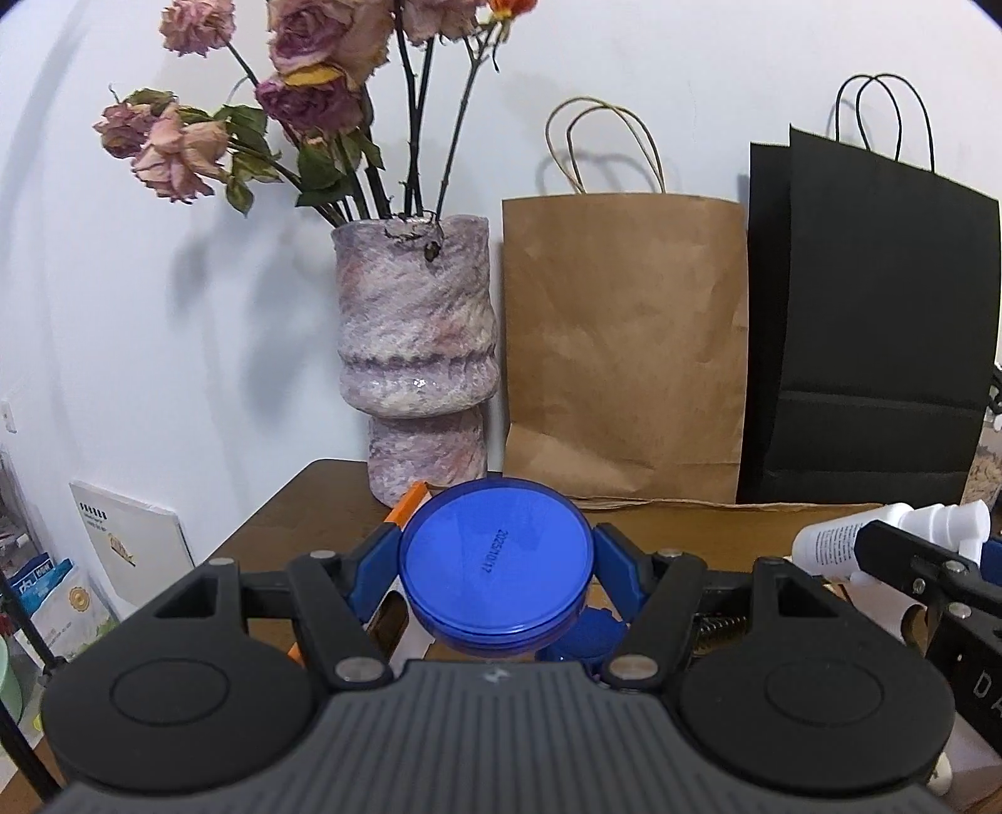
Suppose the blue lid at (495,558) and the mottled pink-purple vase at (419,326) traded spots. Would the blue lid then be farther from the camera than the mottled pink-purple vase? -> yes
Does the mottled pink-purple vase fall short of being as far from the camera as the blue lid? -> no
